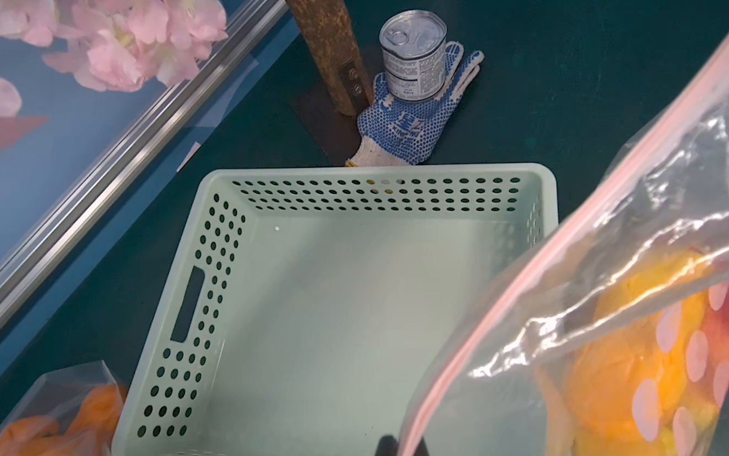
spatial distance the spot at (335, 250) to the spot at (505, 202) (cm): 18
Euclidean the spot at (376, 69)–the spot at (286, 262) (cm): 26
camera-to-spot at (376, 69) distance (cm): 49
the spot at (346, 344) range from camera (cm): 36
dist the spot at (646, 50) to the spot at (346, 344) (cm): 46
